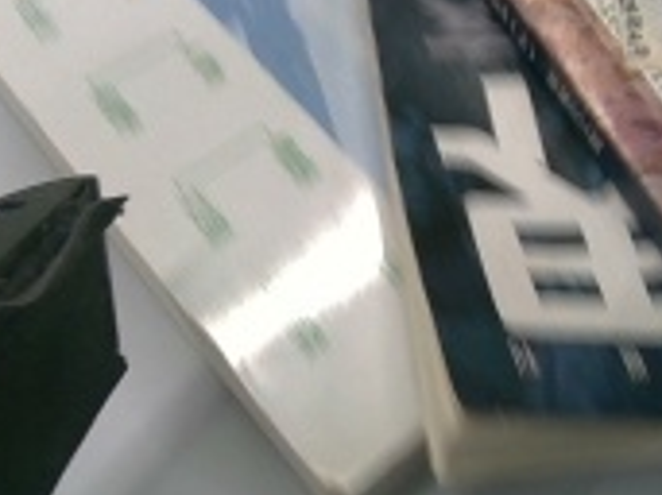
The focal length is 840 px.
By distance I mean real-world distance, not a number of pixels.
<question>Distance from the point at (94, 462) to the point at (489, 179)? Answer in a sentence.</question>
<answer>The segment joining the point at (489, 179) and the point at (94, 462) has a length of 67 millimetres.</answer>
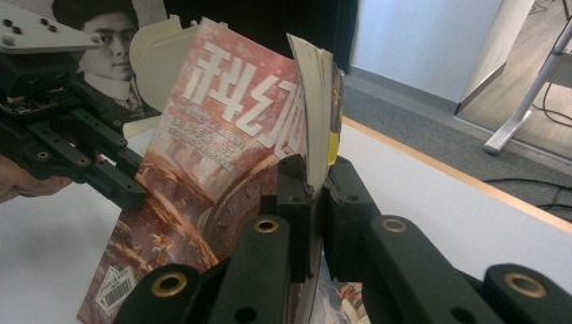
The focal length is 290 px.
<question>Distance from the point at (84, 285) to the point at (157, 230)? Answer in a sentence.</question>
<answer>The segment joining the point at (157, 230) and the point at (84, 285) has a length of 166 millimetres.</answer>
